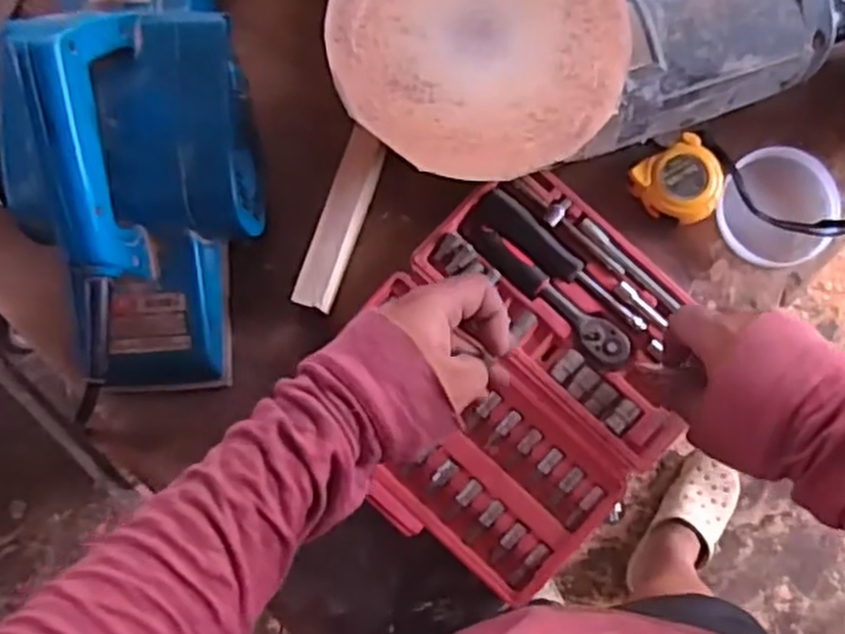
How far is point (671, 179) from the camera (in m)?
0.57
